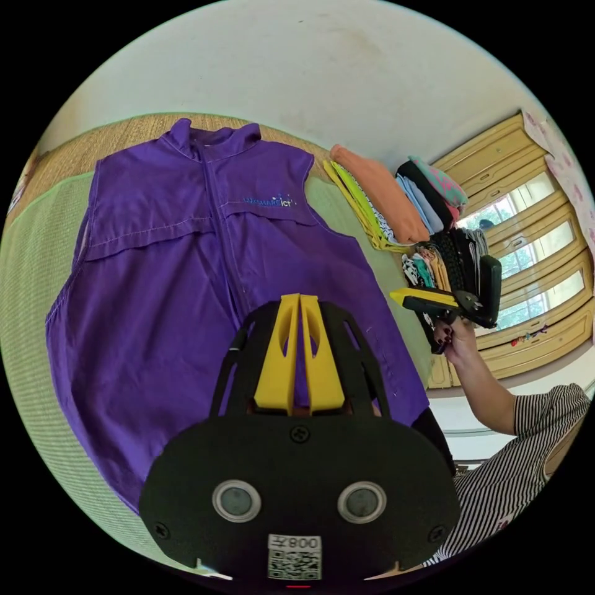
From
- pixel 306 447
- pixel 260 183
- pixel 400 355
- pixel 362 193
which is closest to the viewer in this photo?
pixel 306 447

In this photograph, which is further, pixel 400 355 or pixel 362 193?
pixel 362 193

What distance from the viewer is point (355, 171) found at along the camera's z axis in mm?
420

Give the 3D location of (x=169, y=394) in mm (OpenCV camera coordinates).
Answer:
(-124, 86, 125)

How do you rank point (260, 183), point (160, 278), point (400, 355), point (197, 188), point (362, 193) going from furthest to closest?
point (362, 193)
point (400, 355)
point (260, 183)
point (197, 188)
point (160, 278)

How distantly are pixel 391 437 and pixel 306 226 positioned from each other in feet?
0.924

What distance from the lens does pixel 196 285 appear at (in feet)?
0.558

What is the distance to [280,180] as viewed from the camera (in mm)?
250

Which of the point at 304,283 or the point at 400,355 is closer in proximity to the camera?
the point at 304,283

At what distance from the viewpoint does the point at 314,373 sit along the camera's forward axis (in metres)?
0.073

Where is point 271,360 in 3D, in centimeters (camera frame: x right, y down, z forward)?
(-1.3, 2.6, 7.8)

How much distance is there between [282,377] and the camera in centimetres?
7.1

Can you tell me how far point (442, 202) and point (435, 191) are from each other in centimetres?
6.1

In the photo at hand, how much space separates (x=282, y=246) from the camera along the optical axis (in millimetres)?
227

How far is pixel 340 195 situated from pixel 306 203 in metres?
0.225

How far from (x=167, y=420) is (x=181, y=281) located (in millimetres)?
141

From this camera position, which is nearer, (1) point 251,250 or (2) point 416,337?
(1) point 251,250

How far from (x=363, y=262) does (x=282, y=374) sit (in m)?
0.292

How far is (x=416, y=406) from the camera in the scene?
315 millimetres

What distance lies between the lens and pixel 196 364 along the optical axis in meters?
0.149

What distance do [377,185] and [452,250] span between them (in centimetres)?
53.3

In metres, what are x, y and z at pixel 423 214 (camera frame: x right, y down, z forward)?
(0.574, -0.413, 0.628)

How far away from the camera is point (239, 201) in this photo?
0.683 ft
